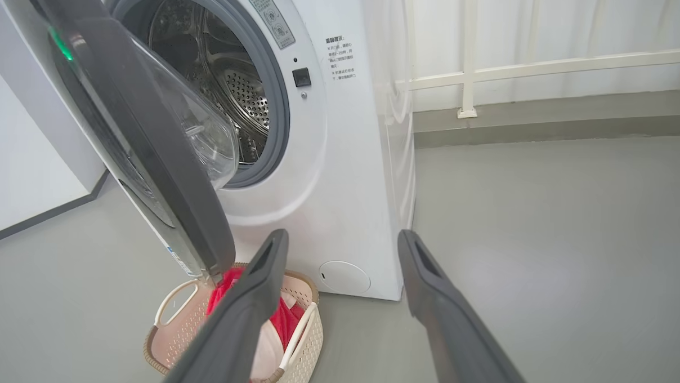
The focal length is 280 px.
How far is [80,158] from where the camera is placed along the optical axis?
5.326ft

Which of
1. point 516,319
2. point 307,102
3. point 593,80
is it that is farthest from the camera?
point 593,80

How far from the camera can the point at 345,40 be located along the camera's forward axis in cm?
33.6

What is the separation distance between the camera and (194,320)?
55.9 centimetres

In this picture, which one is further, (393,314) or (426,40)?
(426,40)

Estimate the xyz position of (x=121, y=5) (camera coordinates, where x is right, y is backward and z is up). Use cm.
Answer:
(-31.3, -39.2, 26.7)

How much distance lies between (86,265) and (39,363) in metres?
0.449

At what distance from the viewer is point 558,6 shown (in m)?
1.034

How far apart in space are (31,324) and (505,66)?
1.957m

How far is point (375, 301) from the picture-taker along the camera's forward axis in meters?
0.614

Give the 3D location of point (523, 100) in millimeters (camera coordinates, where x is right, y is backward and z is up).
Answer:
(820, -1269, 406)

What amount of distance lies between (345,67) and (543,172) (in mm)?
881

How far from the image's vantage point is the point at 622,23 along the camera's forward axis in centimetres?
100.8

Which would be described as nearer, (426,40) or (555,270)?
(555,270)

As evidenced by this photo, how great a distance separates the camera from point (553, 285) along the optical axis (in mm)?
562

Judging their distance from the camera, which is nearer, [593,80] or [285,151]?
[285,151]

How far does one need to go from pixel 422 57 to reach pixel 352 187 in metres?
1.034

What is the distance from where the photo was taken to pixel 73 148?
158.9 centimetres

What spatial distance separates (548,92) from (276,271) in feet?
5.034

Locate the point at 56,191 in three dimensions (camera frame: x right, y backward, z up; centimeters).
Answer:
(-170.8, -155.4, 0.7)

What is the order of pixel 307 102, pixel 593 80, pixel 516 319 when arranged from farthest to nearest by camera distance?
pixel 593 80 > pixel 516 319 > pixel 307 102

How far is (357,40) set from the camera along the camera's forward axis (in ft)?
1.094

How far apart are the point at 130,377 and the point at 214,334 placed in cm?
77.7
